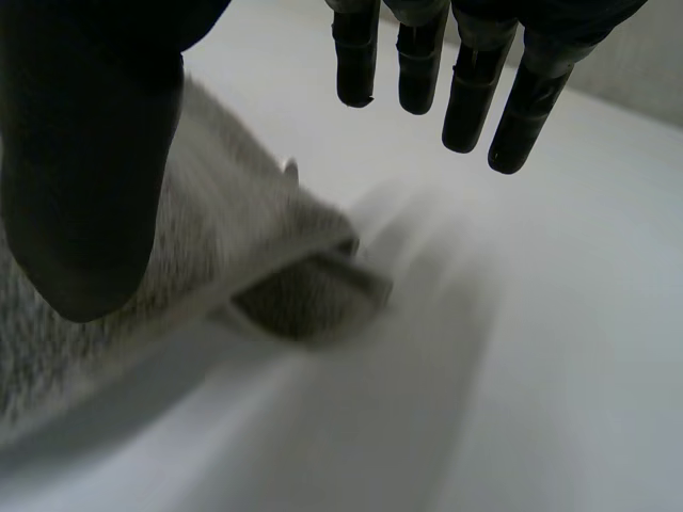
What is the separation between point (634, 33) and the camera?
1.656ft

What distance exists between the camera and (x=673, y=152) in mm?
464

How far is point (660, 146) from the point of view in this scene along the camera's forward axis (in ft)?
1.544

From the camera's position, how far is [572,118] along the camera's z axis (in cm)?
48.9

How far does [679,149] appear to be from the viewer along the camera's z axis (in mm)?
471

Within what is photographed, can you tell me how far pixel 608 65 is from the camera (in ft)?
1.742

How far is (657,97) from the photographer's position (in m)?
0.522

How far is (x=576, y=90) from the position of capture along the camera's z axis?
557 mm
